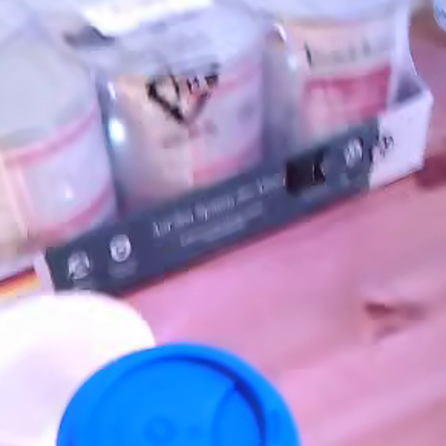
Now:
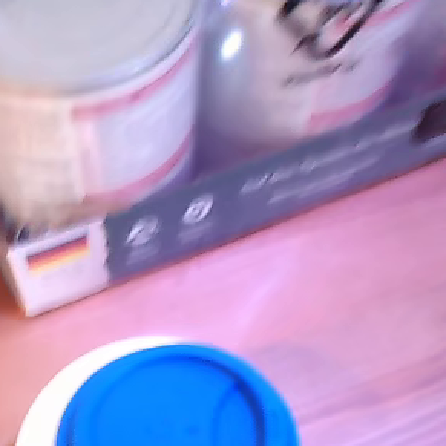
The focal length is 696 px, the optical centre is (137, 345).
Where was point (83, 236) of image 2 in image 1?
[31, 267]
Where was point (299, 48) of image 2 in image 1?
[169, 118]
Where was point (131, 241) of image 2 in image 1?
[71, 275]
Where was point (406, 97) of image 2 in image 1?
[274, 160]
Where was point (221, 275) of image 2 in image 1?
[150, 302]
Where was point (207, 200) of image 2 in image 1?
[125, 238]
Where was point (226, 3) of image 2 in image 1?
[113, 95]
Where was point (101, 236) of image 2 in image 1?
[46, 268]
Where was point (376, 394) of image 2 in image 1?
[271, 369]
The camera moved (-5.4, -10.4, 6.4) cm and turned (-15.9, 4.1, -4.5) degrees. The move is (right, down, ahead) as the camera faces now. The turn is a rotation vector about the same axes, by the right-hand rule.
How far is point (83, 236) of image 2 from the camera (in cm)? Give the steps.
In image 1: (31, 267)
Lens distortion: small
With the camera's turn undone = (31, 267) rotated by (15.9, -4.1, 4.5) degrees = (-16, 46)
Parallax in y = 46 - 236 = -190 px
Pixels from centre = 46 - 345 = -299 px
Depth = (focal length * move down - pixels from centre * move ahead) / parallax = (696 * (-10.4) - (-299) * 6.4) / (-190) = (-7238.4 - (-1913.6)) / (-190) = -5324.8 / (-190) = 28.0 cm
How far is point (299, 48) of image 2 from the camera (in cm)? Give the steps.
In image 1: (169, 118)
Lens distortion: small
With the camera's turn undone = (169, 118) rotated by (15.9, -4.1, 4.5) degrees = (149, -121)
Parallax in y = -121 - 48 = -169 px
Pixels from centre = -121 - 345 = -466 px
Depth = (focal length * move down - pixels from centre * move ahead) / parallax = (696 * (-10.4) - (-466) * 6.4) / (-169) = (-7238.4 - (-2982.4)) / (-169) = -4256 / (-169) = 25.2 cm
